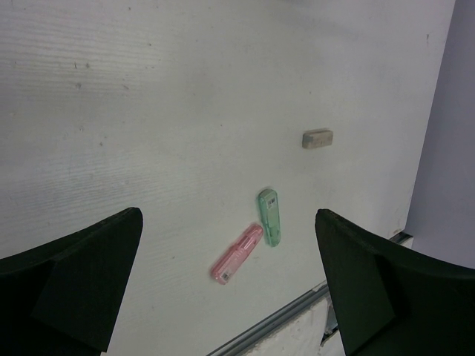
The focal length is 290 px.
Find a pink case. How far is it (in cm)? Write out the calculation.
Position in the image: (226, 266)
Opposite edges: (216, 279), (259, 225)
Size in pixels = sqrt((259 - 216)^2 + (279 - 225)^2) = 69 px
Physical size ≈ 8.4 cm
Distance from the camera = focal length * physical size / size in pixels = 290 * 8.4 / 69 = 35.3 cm
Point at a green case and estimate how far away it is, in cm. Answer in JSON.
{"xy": [268, 202], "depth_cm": 36.1}
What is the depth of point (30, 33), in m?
0.184
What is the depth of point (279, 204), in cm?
39.2
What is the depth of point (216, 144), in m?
0.301
